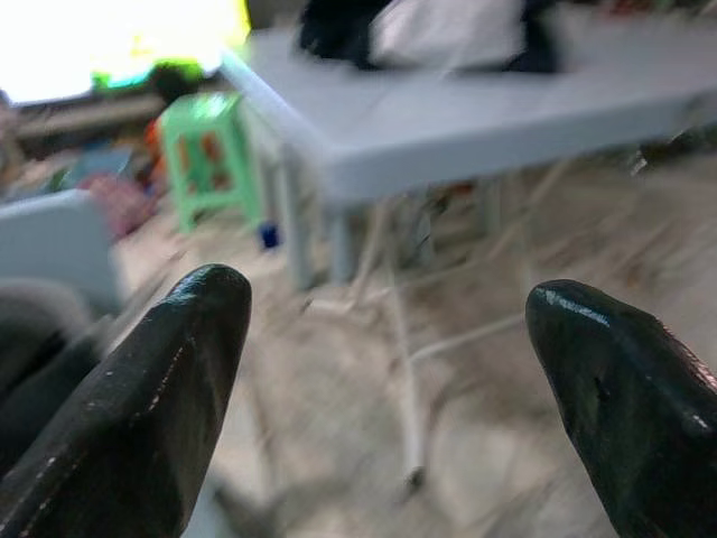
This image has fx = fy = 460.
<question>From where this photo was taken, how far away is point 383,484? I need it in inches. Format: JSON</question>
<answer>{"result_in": 35.0}</answer>
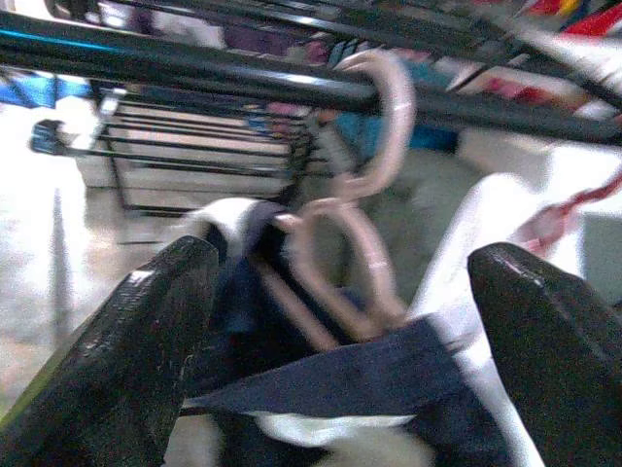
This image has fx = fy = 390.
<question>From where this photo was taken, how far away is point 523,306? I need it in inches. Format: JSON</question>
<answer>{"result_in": 3.1}</answer>
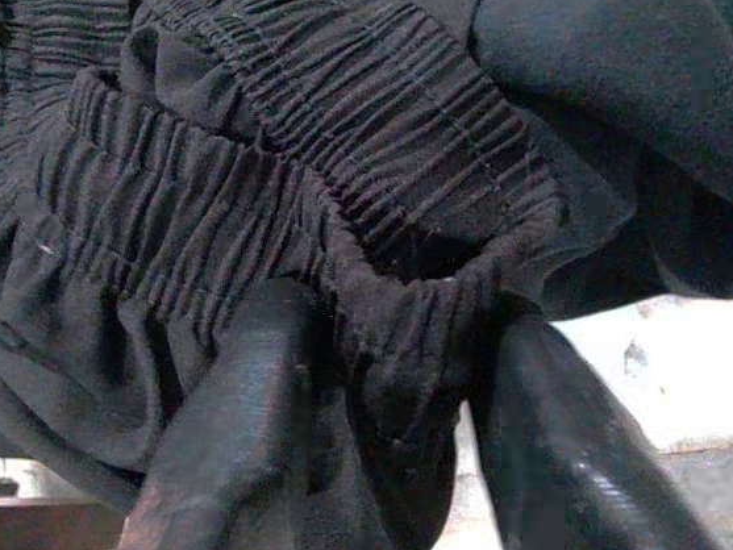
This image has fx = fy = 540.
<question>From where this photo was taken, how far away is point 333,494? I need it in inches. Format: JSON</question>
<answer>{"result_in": 3.7}</answer>
